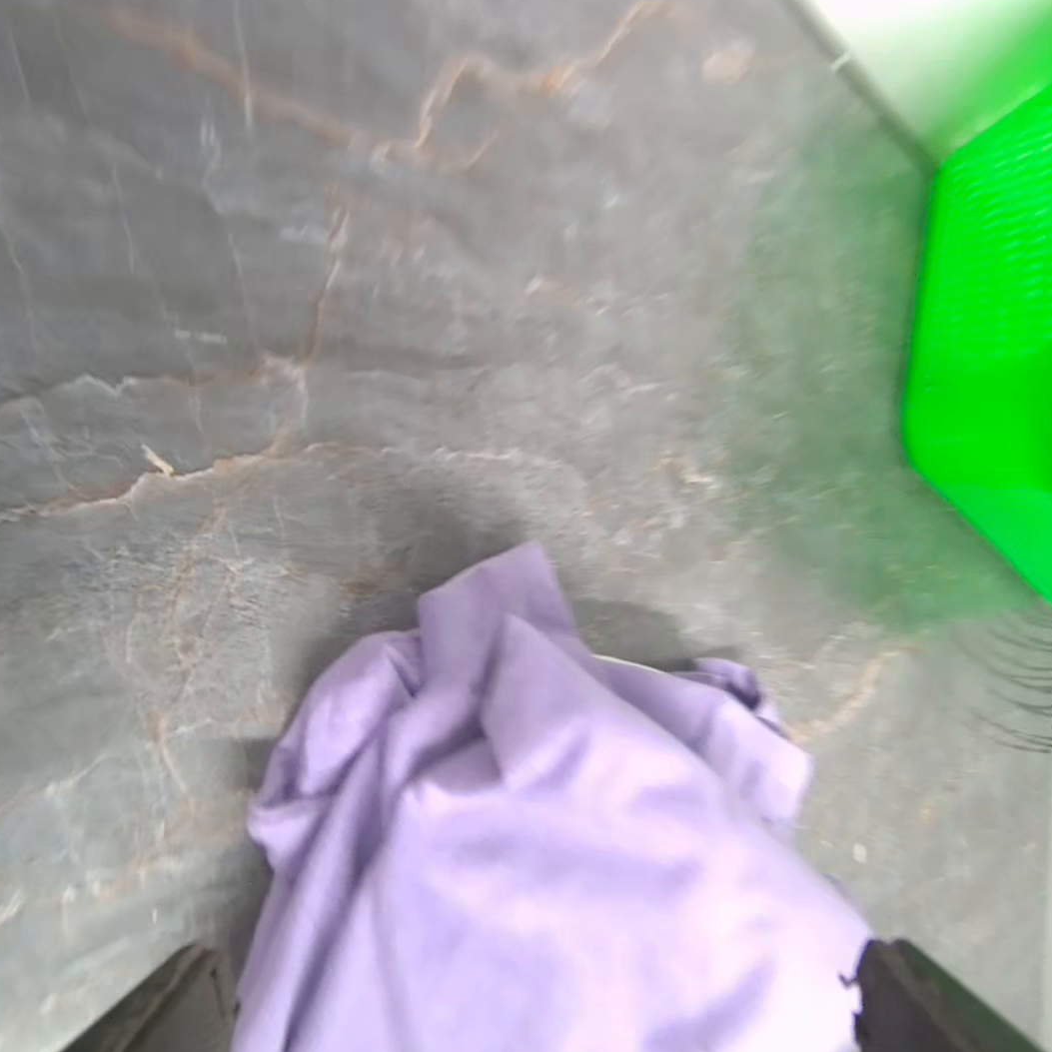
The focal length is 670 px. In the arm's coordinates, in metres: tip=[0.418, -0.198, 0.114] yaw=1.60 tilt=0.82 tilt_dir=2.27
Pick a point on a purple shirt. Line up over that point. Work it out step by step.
Purple shirt: at (524, 921)
Spot straight below the gripper: (313, 821)
Error right in the image ~ 0.049 m
Error up in the image ~ -0.031 m
Image right, in the arm's axes = (cos(yaw), sin(yaw)) = (cos(1.60), sin(1.60)) = (-0.029, 1.000)
Image up, in the arm's axes = (-sin(yaw), cos(yaw)) = (-1.000, -0.029)
Move = error right * image right + error up * image up = 0.049 * (-0.029, 1.000) + (-0.031) * (-1.000, -0.029) = (0.030, 0.050) m
Goal = tip + move = (0.418, -0.198) + (0.030, 0.050) = (0.448, -0.148) m
Distance to move = sqrt(0.030**2 + 0.050**2) = 0.058 m
Lined up already (within 0.02 m)? 0.058 >= 0.02, so no
